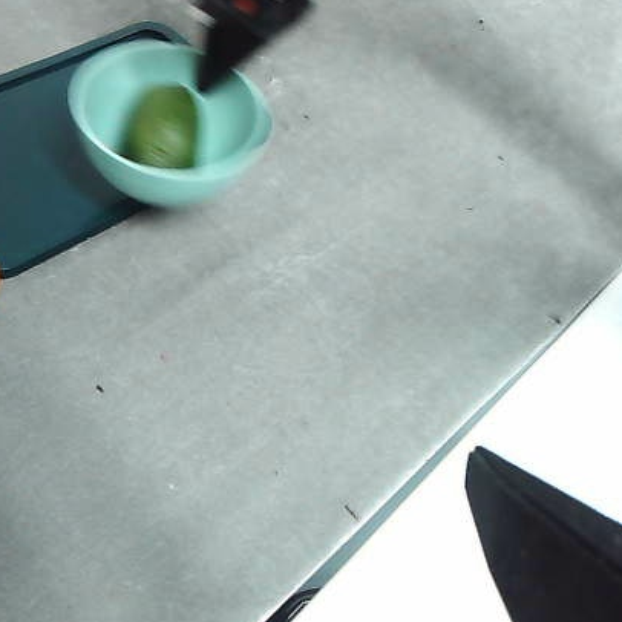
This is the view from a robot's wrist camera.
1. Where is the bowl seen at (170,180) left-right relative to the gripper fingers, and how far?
left by 2.9 cm
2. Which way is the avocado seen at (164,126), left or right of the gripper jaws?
left
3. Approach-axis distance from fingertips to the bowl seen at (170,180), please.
approximately 34.5 cm
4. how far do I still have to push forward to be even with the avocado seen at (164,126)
approximately 38.5 cm
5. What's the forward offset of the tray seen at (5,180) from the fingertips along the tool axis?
approximately 38.1 cm
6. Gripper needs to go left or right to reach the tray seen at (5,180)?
left
